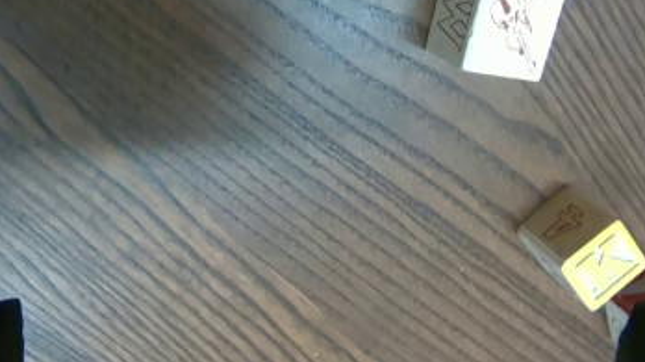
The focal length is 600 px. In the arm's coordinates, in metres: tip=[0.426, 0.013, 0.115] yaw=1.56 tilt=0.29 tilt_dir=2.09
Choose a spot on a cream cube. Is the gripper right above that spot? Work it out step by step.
Cream cube: at (493, 23)
Going straight down, the gripper lands at: (206, 111)
Gap right in the picture ≈ 0.088 m
Gap up in the picture ≈ 0.033 m
Picture right, in the arm's axes = (cos(yaw), sin(yaw)) = (cos(1.56), sin(1.56)) = (0.011, 1.000)
Picture up, in the arm's axes = (-sin(yaw), cos(yaw)) = (-1.000, 0.011)
Move = gap right · picture right + gap up · picture up = 0.088 · (0.011, 1.000) + 0.033 · (-1.000, 0.011) = (-0.032, 0.088) m
Goal = tip + move = (0.426, 0.013) + (-0.032, 0.088) = (0.394, 0.101) m
Distance to move = √((-0.032)² + 0.088²) = 0.094 m
Lined up (within 0.02 m)? 0.094 ≥ 0.02, so no
